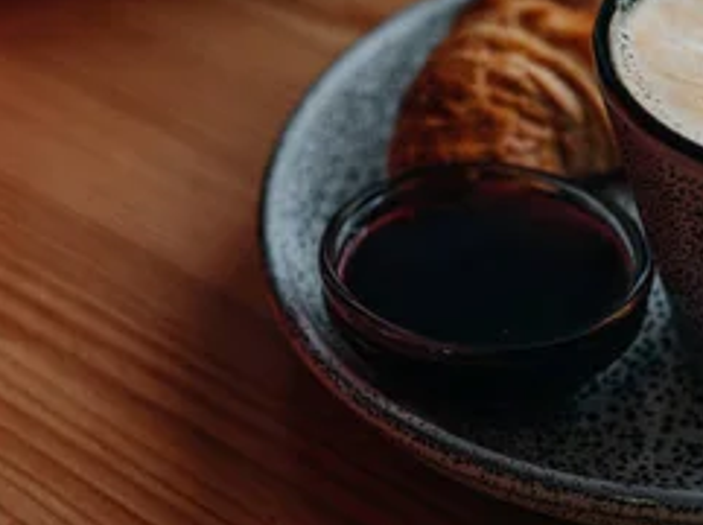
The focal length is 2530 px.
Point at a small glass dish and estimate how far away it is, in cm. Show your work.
Pixel: (485, 281)
Edges: (322, 269), (646, 296)
Size in pixels = sqrt((646 - 322)^2 + (296 - 269)^2) = 325 px
Actual size: about 6.1 cm
Distance from the camera = focal length * actual size / size in pixels = 2530 * 6.1 / 325 = 47.5 cm
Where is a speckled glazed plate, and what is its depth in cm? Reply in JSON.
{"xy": [698, 436], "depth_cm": 45.9}
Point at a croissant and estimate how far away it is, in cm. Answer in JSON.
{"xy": [552, 65], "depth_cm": 51.9}
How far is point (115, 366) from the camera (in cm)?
48.8
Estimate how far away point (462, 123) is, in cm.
51.0
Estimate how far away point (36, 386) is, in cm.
48.2
